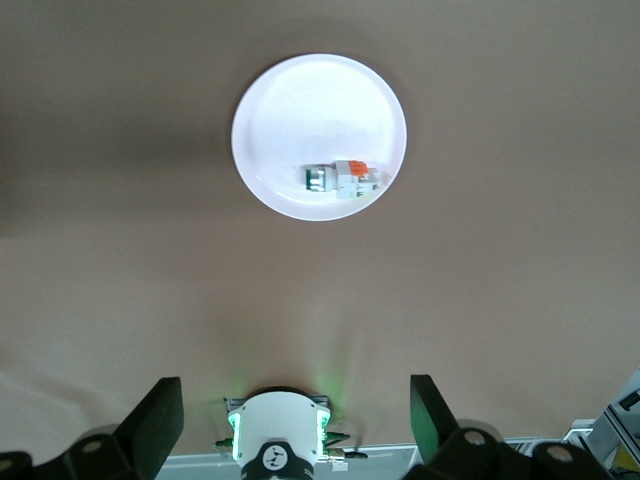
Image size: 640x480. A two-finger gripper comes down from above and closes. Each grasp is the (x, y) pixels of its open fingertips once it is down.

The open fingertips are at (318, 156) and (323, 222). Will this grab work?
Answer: Yes

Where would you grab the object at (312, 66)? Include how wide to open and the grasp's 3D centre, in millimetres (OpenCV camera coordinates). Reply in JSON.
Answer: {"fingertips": [[321, 154], [322, 223]], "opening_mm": 89, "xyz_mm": [0, -59, 451]}

